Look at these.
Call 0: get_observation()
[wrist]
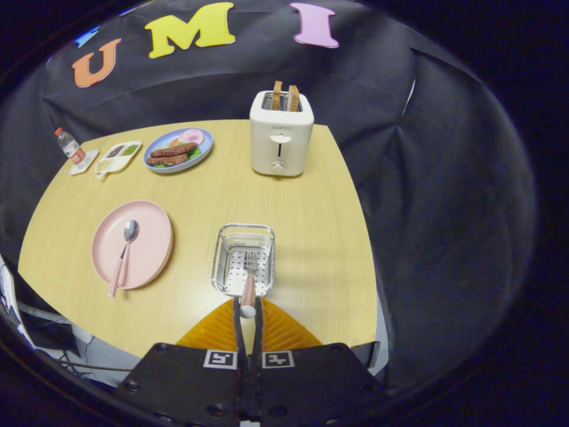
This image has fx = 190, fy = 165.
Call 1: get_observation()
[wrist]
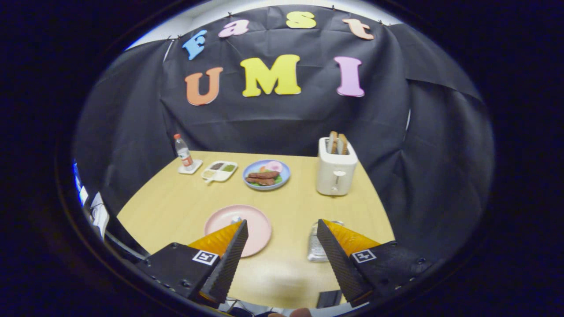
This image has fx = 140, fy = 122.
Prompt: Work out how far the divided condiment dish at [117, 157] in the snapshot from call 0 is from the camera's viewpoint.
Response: 0.403 metres or so.

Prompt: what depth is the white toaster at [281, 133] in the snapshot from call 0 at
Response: 0.326 metres, roughly.

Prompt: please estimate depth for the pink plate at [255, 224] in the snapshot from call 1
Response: 0.375 metres or so.

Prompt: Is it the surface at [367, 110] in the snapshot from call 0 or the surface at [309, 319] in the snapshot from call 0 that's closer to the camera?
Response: The surface at [309, 319] in the snapshot from call 0 is closer to the camera.

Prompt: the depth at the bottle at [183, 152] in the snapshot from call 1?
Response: The bottle at [183, 152] in the snapshot from call 1 sits about 0.571 metres away.

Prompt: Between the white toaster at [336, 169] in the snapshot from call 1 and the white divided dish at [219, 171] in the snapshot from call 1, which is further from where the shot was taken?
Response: I think the white divided dish.

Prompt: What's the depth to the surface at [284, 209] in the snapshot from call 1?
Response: The camera is 0.442 metres from the surface at [284, 209] in the snapshot from call 1.

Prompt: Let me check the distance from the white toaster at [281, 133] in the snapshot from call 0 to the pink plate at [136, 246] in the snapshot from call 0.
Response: About 0.383 metres, straight-line.

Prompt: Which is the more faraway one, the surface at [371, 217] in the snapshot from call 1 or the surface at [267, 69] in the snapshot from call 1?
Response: The surface at [267, 69] in the snapshot from call 1 is the farther one.

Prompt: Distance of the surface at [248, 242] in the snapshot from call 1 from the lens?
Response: Roughly 0.317 metres.

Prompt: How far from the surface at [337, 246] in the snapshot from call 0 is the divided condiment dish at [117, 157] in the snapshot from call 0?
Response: Estimated: 0.679 metres.

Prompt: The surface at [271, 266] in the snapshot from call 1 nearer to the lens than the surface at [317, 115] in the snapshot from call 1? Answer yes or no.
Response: yes

